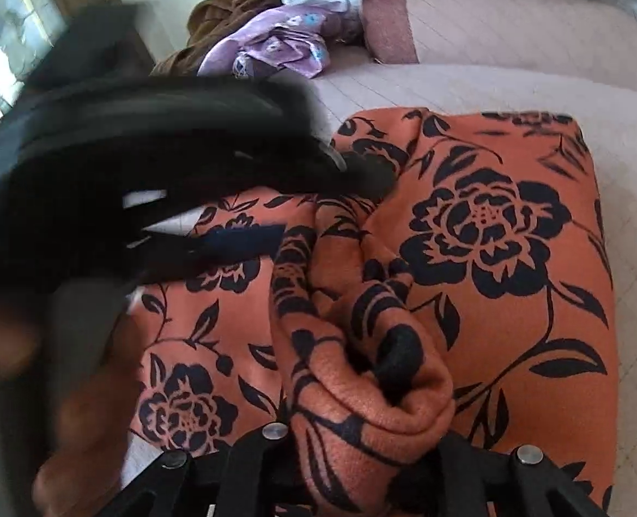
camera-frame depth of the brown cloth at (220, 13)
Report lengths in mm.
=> about 722 mm
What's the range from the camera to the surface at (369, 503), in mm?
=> about 61 mm
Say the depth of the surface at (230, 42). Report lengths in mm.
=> about 468 mm
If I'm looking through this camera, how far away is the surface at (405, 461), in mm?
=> about 62 mm
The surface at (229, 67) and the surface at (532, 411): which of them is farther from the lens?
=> the surface at (229, 67)
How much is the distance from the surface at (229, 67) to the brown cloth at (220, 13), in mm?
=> about 411 mm
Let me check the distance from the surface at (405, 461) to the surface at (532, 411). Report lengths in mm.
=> about 61 mm
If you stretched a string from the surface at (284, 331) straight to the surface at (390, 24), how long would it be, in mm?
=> about 552 mm
